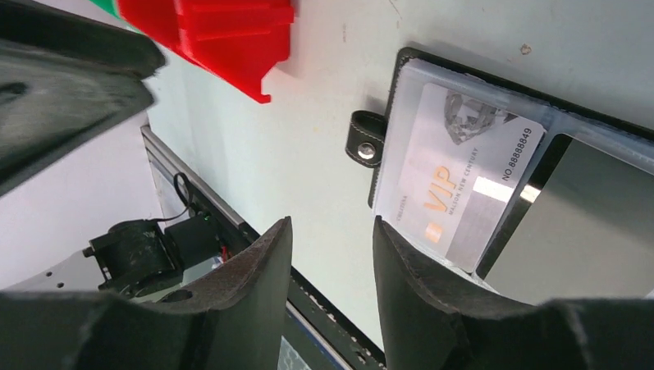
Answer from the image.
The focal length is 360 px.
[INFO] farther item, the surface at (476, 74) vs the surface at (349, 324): the surface at (349, 324)
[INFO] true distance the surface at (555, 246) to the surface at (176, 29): 11.8 inches
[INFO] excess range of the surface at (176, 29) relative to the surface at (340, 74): 2.5 inches
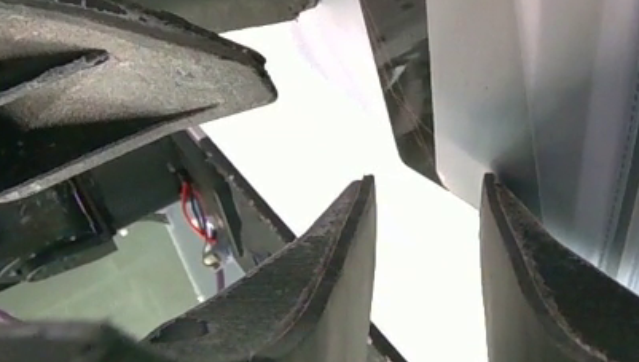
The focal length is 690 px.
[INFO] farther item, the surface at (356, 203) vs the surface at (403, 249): the surface at (403, 249)
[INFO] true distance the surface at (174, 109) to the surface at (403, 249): 4.3 inches
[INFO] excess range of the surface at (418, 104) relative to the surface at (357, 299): 1.8 inches
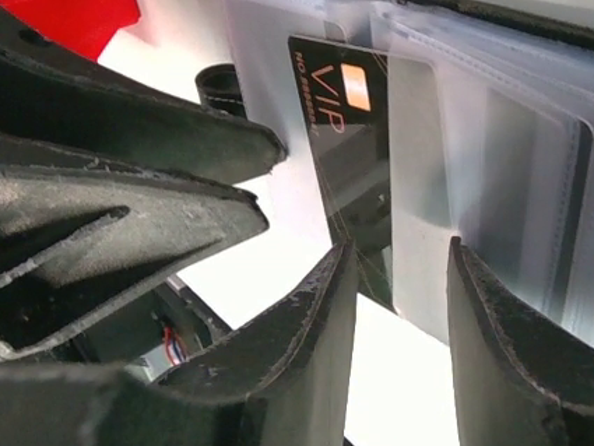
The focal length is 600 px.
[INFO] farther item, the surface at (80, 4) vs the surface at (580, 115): the surface at (80, 4)
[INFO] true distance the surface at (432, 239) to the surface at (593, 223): 2.0 inches
